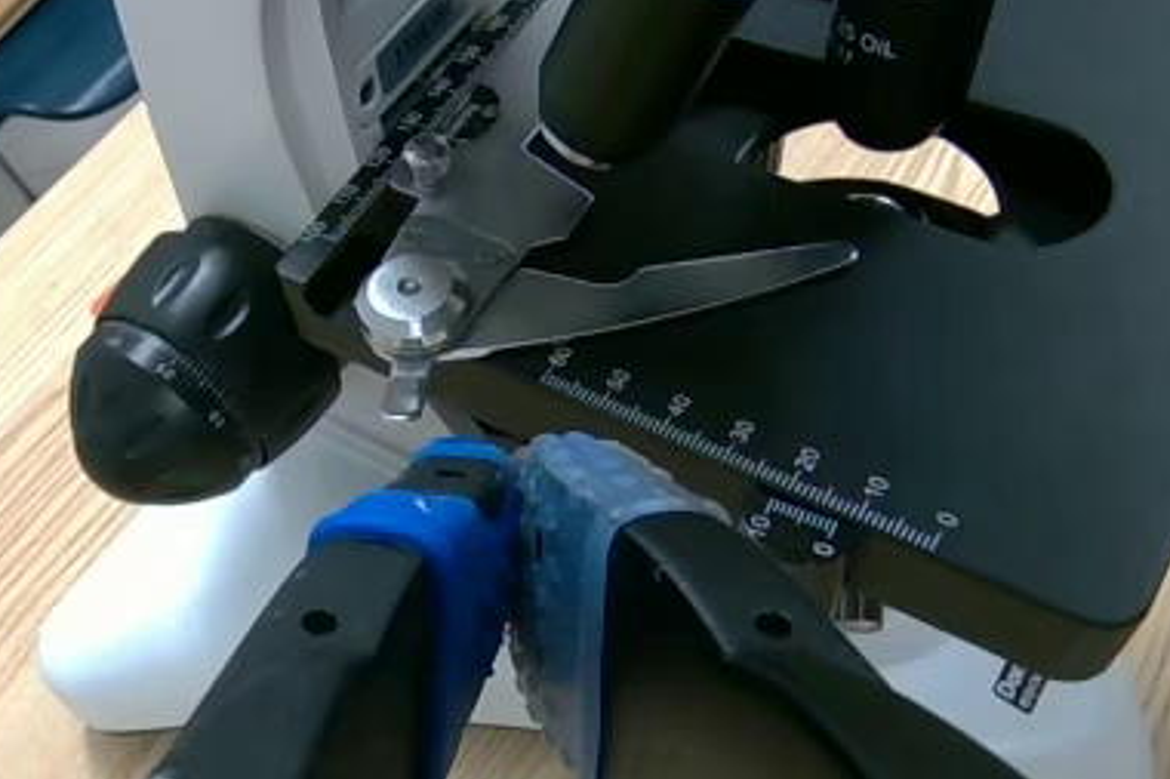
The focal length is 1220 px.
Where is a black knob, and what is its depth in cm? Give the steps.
Pixel: (195, 383)
Endpoints: (115, 294), (276, 455)
Apparent size = sqrt((276 - 115)^2 + (455 - 294)^2) = 228 px
Physical size: about 4.9 cm
Depth = focal length * physical size / apparent size = 1220 * 4.9 / 228 = 26.2 cm
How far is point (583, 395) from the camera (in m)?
0.180
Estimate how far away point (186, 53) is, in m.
0.227
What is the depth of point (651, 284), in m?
0.187
